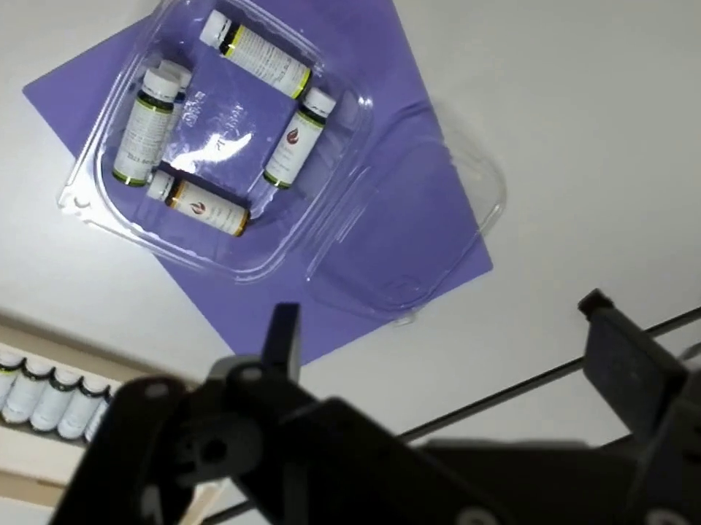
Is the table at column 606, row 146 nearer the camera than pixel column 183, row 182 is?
No.
